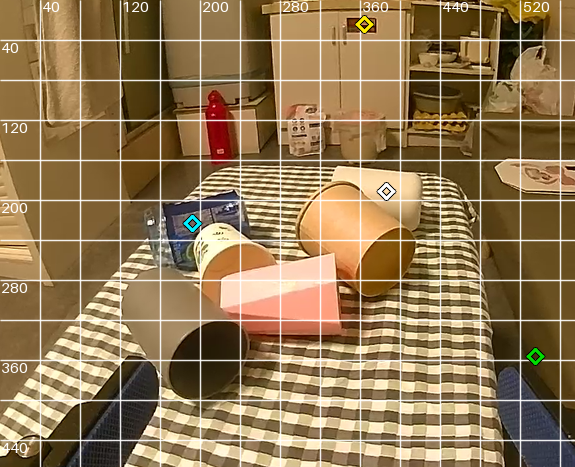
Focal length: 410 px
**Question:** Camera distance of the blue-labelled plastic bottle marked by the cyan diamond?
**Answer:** approximately 41.0 cm

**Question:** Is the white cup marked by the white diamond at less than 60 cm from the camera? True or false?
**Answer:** true

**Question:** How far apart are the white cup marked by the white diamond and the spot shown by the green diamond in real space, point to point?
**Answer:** approximately 46.9 cm

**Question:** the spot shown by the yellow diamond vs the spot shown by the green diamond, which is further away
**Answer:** the spot shown by the yellow diamond

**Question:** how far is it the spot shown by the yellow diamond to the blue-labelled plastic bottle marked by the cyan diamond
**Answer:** approximately 178.7 cm

